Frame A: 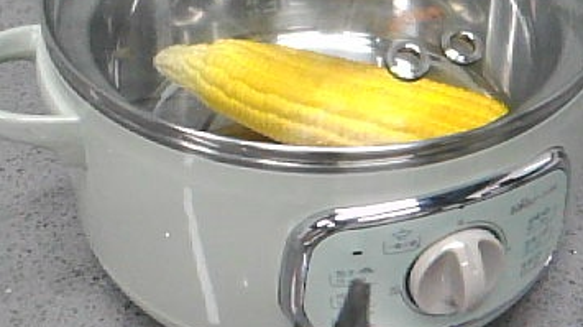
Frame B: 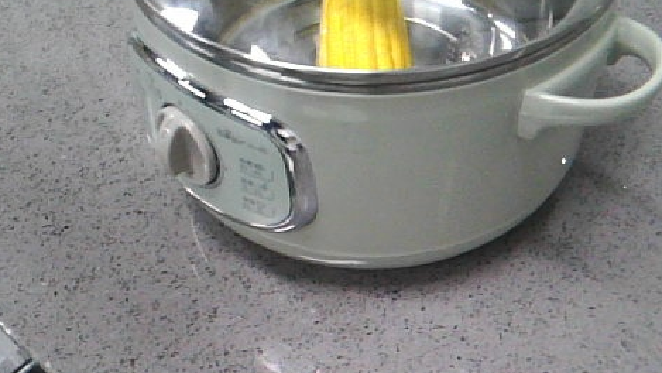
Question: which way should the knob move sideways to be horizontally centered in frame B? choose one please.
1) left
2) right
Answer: 2

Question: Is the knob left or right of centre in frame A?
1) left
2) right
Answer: 2

